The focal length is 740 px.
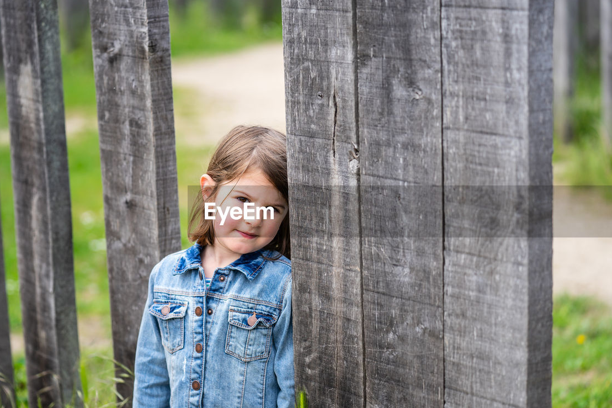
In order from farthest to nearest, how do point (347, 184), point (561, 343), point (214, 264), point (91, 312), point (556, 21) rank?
point (556, 21)
point (91, 312)
point (561, 343)
point (214, 264)
point (347, 184)

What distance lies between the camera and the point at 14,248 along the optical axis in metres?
5.58

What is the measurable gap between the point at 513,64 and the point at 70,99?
31.8ft

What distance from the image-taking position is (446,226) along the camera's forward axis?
54.6 inches

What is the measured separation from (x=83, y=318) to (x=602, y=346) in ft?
9.87

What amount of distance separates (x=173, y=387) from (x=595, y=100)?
7647mm

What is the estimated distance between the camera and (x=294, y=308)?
5.63 ft

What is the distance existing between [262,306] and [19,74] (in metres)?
1.23

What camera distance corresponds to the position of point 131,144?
2076mm

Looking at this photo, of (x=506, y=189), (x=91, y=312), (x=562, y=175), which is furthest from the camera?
(x=562, y=175)

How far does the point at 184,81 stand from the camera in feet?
37.3

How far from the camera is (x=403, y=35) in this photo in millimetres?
1378

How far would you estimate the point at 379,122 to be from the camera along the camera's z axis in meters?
1.45

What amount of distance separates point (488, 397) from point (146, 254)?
3.68 feet

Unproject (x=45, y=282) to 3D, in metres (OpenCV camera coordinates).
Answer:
(-0.89, 0.27, 2.50)

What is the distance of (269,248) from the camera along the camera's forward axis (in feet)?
6.19

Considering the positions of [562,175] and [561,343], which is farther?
[562,175]

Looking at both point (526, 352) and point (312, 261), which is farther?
point (312, 261)

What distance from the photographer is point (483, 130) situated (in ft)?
4.26

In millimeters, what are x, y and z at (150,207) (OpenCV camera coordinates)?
(-439, 11, 2079)

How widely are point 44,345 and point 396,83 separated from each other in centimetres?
173

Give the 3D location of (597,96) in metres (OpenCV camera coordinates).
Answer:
(3.39, -1.24, 8.68)

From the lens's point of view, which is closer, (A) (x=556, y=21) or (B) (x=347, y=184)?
(B) (x=347, y=184)
